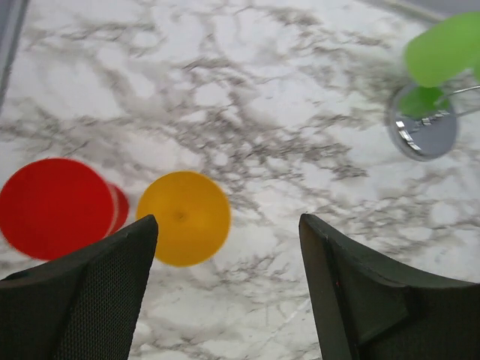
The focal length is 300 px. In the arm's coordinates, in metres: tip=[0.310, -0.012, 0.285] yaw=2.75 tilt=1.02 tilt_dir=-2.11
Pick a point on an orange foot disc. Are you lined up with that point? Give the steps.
Orange foot disc: at (189, 206)
Spot straight below the gripper: (203, 220)
Error right in the image ≈ -0.013 m
Error up in the image ≈ 0.012 m
Image right, in the arm's axes = (cos(yaw), sin(yaw)) = (cos(2.75), sin(2.75)) = (-0.924, 0.382)
Image up, in the arm's axes = (-sin(yaw), cos(yaw)) = (-0.382, -0.924)
Move = error right · image right + error up · image up = -0.013 · (-0.924, 0.382) + 0.012 · (-0.382, -0.924) = (0.007, -0.016) m
Target = tip + move = (0.310, -0.012) + (0.007, -0.016) = (0.317, -0.028) m
Length of the move = √(0.007² + (-0.016)²) = 0.017 m
Lined up (within 0.02 m)? 0.017 < 0.02, so yes
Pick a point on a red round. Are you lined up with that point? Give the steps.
Red round: at (57, 205)
Spot straight below the gripper: (203, 220)
Error right in the image ≈ -0.116 m
Error up in the image ≈ 0.012 m
Image right, in the arm's axes = (cos(yaw), sin(yaw)) = (cos(2.75), sin(2.75)) = (-0.924, 0.382)
Image up, in the arm's axes = (-sin(yaw), cos(yaw)) = (-0.382, -0.924)
Move = error right · image right + error up · image up = -0.116 · (-0.924, 0.382) + 0.012 · (-0.382, -0.924) = (0.103, -0.055) m
Target = tip + move = (0.310, -0.012) + (0.103, -0.055) = (0.413, -0.067) m
Length of the move = √(0.103² + (-0.055)²) = 0.117 m
Lined up (within 0.02 m)? 0.117 ≥ 0.02, so no
